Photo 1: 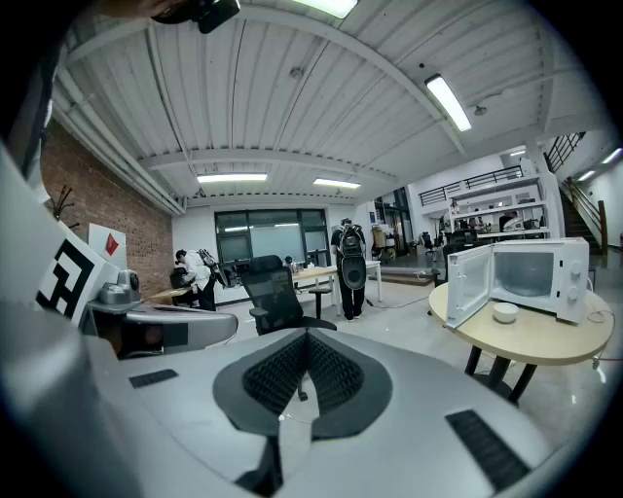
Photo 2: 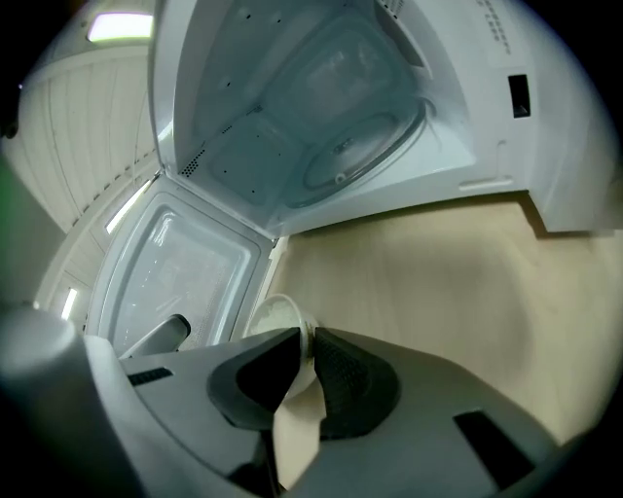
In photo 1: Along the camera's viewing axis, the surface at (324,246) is 5.01 meters out.
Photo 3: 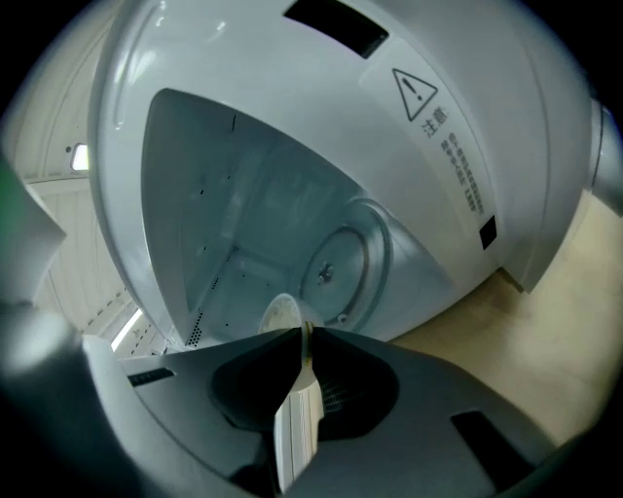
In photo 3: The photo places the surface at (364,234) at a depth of 0.21 meters.
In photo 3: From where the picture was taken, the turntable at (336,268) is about 0.24 meters away.
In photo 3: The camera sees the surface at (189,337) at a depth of 0.18 meters.
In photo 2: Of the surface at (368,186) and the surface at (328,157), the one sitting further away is the surface at (328,157).
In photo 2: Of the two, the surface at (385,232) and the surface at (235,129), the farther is the surface at (235,129).
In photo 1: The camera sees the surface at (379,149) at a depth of 2.36 meters.
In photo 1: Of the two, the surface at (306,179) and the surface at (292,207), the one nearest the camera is the surface at (306,179).
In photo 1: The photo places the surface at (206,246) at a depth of 3.32 meters.
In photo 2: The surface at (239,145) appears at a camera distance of 0.24 meters.
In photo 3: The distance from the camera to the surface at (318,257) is 0.30 meters.
